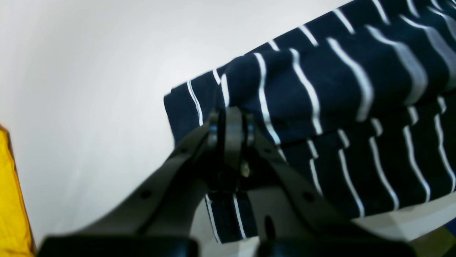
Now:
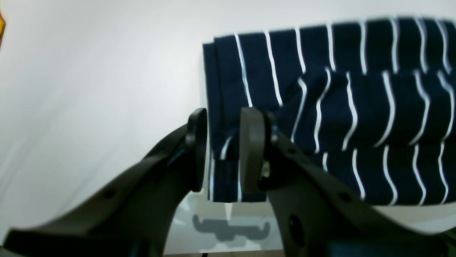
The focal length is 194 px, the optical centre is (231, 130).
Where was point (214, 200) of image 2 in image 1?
[221, 240]
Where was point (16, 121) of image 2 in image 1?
[50, 206]
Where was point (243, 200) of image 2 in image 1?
[249, 235]
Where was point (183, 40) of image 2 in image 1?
[154, 104]
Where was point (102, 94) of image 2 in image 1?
[105, 169]
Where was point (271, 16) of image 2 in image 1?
[225, 57]
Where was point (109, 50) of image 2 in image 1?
[98, 130]
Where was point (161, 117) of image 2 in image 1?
hidden
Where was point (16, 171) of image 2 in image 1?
hidden
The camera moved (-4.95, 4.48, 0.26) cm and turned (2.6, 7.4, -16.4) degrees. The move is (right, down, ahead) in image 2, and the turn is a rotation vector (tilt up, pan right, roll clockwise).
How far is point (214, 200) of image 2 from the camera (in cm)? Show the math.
Same point in image 1: (221, 240)
Lens distortion: small
Without the rotation = (221, 240) rotated by (-2.6, -7.4, 16.4) degrees = (161, 243)
Shift in x = 161 - 214 = -53 px
Pixels from centre = 161 - 231 = -70 px
Depth = (focal length * move right - pixels from centre * move ahead) / shift = (194 * (-4.95) - (-70) * 0.26) / (-53) = (-960.3 - (-18.2)) / (-53) = -942.1 / (-53) = 17.8 cm
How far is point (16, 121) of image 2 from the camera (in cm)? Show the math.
Same point in image 1: (50, 206)
Lens distortion: too large to triangulate
Depth by eye ~ 21.3 cm
